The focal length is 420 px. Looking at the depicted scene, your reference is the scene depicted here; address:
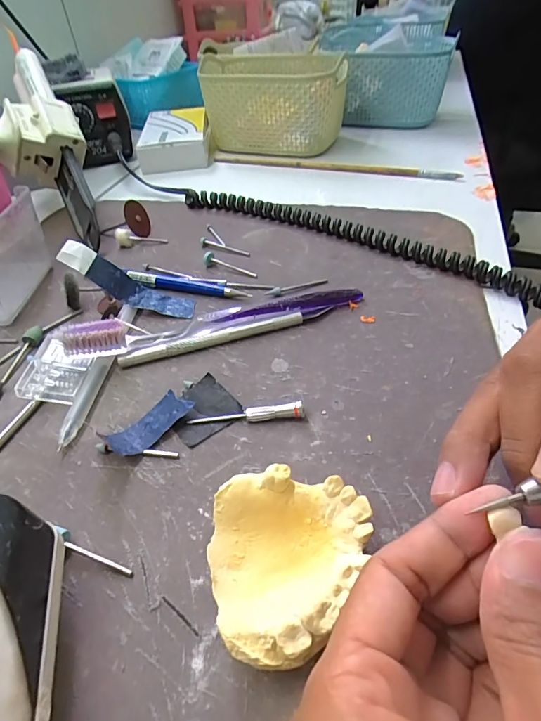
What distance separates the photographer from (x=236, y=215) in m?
0.384

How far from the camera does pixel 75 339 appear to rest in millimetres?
231

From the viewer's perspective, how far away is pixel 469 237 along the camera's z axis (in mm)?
334

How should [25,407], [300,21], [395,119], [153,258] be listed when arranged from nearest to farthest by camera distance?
[25,407], [153,258], [395,119], [300,21]

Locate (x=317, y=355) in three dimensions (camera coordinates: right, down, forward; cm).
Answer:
(2.8, -0.3, 24.8)

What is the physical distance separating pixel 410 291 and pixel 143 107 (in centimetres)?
50.9

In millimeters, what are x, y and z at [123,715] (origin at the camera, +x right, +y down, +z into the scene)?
(-47, 114, 133)

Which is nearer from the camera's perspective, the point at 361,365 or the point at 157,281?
the point at 361,365

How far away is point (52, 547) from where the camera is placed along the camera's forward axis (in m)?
0.144

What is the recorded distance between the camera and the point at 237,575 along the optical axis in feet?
0.503

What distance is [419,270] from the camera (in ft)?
1.005

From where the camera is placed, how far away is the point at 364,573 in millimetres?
121

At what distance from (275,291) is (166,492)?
158mm

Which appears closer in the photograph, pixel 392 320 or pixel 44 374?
pixel 44 374

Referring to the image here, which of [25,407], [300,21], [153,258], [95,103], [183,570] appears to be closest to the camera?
[183,570]

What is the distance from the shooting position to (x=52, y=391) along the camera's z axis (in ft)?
0.746

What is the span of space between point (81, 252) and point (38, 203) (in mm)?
258

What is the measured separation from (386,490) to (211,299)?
176 millimetres

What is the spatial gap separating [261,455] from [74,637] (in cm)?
9.9

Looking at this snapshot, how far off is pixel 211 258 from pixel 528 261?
63.27 inches

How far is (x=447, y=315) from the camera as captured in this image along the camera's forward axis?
0.268m

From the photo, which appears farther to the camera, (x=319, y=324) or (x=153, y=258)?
(x=153, y=258)

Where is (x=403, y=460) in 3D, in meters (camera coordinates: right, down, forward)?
(0.062, 0.047, 0.194)
